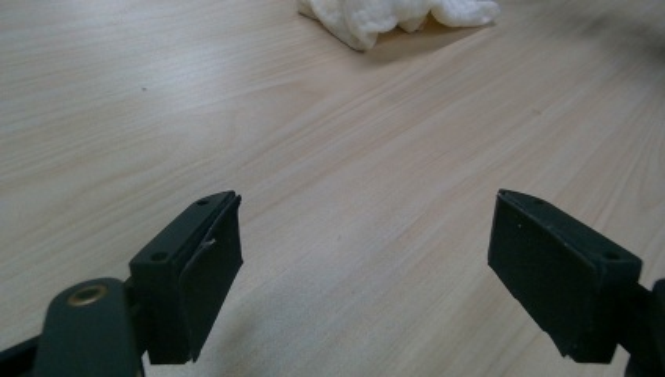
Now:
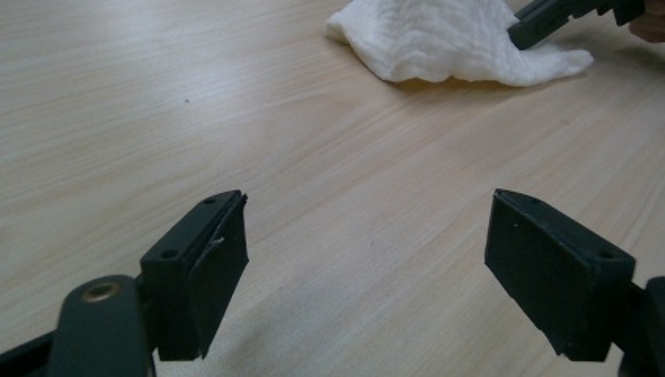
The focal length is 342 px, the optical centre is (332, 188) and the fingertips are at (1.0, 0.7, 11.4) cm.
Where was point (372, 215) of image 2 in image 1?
[340, 209]
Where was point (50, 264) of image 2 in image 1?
out of view
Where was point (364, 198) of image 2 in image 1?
[332, 191]
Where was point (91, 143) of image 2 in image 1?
[34, 135]
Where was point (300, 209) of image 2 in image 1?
[264, 204]
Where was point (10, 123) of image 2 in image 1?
out of view
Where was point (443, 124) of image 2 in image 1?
[415, 114]
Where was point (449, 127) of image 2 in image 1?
[421, 117]
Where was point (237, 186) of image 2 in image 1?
[197, 180]
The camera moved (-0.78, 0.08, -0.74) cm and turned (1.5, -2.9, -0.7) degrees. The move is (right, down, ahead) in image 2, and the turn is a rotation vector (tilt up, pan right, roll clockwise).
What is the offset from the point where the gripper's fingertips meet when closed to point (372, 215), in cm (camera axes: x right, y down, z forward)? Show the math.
Same point in image 1: (340, 209)
Lens distortion: small
Corrected for the turn = (340, 209) rotated by (-1.5, 2.9, 0.7) degrees = (357, 218)
Disparity in x = 357 - 372 = -15 px
Pixels from centre = 357 - 332 = 25 px
Depth = (focal length * move right - pixels from centre * move ahead) / disparity = (342 * (-0.78) - 25 * (-0.74)) / (-15) = (-266.76 - (-18.5)) / (-15) = -248.26 / (-15) = 16.6 cm
Right of the camera = (x - centre x) * depth / focal length = (372 - 332) * 16.6 / 342 = 1.9 cm
Down from the camera = (y - centre y) * depth / focal length = (215 - 188) * 16.6 / 342 = 1.3 cm
Offset = (right, down, depth) - fingertips = (1.9, 1.3, 16.6) - (1.0, 0.7, 11.4) = (0.9, 0.6, 5.2) cm
Would the fingertips close on that exact spot? no
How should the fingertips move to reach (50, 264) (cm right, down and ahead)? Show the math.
Same point in image 1: out of view, so can't triangulate
Estimated depth ≈ 13.6 cm
Right of the camera ≈ -11.4 cm
Down from the camera ≈ 3.1 cm
Offset = (right, down, depth) - fingertips = (-11.4, 3.1, 13.6) - (1.0, 0.7, 11.4) = (-12.4, 2.4, 2.2) cm
Would the fingertips close on that exact spot? no
